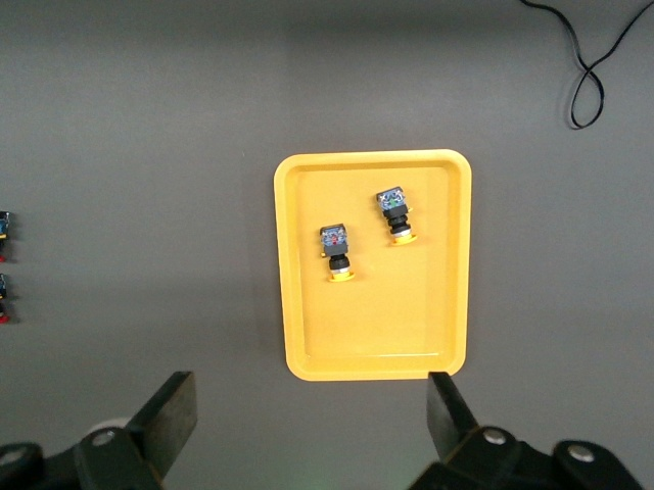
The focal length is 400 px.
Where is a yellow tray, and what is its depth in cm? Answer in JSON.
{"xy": [389, 324], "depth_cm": 60.0}
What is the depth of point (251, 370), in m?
0.626
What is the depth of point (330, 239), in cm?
54.4
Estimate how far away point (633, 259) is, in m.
0.569
